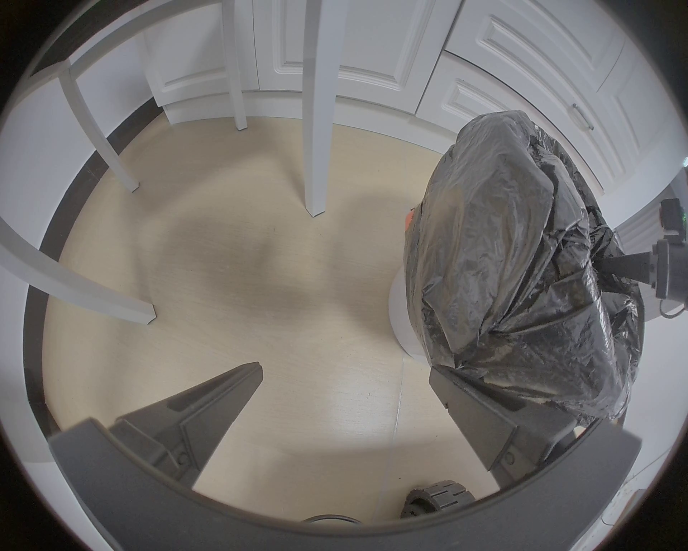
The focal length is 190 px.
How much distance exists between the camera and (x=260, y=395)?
0.675ft

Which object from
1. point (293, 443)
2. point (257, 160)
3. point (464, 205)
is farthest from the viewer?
point (257, 160)

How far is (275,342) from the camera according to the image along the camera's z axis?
0.231 m

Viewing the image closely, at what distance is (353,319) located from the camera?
0.255 metres

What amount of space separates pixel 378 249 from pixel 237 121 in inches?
19.59

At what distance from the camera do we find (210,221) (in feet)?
0.897

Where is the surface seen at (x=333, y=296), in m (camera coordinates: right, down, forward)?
(-0.014, 0.028, 0.262)

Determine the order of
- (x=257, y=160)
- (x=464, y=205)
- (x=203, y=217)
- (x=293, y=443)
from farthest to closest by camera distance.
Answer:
(x=257, y=160), (x=203, y=217), (x=293, y=443), (x=464, y=205)

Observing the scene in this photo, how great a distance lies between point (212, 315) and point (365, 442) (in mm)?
278

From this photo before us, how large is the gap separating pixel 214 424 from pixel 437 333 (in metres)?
0.105

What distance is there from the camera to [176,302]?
0.224 meters

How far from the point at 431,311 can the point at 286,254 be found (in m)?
0.233

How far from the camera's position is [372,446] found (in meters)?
0.199

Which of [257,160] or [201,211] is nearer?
[201,211]

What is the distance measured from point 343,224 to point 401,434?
0.335m

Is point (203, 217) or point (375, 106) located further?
point (375, 106)

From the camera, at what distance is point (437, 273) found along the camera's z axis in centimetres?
8.2

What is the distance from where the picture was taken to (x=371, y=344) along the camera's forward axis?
24.7 cm

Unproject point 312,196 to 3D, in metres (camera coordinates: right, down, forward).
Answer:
(-0.045, -0.117, 0.260)

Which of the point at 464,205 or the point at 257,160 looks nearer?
the point at 464,205

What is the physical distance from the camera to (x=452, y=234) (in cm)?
7.6

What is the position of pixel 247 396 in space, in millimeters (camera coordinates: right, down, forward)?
(-49, 61, 78)
